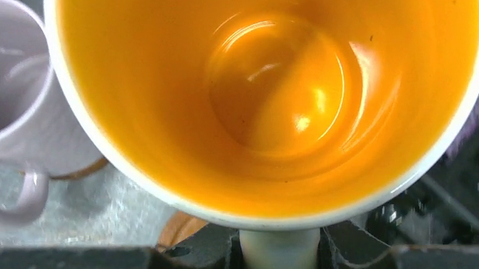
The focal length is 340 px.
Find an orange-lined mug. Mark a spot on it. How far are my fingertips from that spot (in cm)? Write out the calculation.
Where the fingertips would meet: pixel (281, 188), depth ≈ 15.0 cm
Orange-lined mug: pixel (272, 83), depth ≈ 13.8 cm
Ahead = object depth - fingertip depth = 13.8 - 15.0 = -1.2 cm
Right of the fingertips ≈ -0.4 cm
Down from the fingertips ≈ -4.5 cm
Distance = √(ahead² + right² + down²) = √((-1.2)² + (-0.4)² + (-4.5)²) = 4.7 cm
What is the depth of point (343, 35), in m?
0.129
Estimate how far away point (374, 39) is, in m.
0.112
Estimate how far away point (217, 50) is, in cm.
13.5
